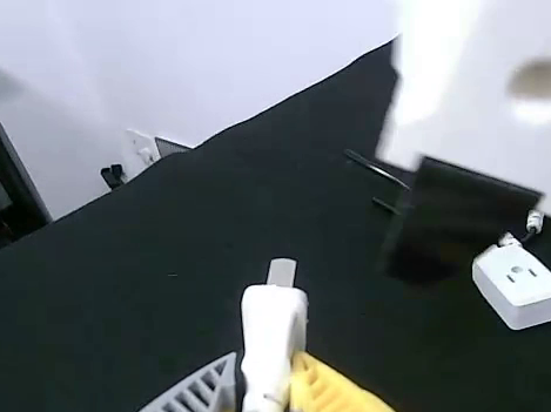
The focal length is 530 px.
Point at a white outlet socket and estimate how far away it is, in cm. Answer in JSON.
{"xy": [519, 289], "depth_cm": 28.1}
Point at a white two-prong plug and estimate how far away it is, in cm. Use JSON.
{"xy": [269, 339], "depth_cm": 11.6}
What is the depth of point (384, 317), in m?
0.314
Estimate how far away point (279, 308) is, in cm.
12.0
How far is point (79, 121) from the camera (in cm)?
157.7
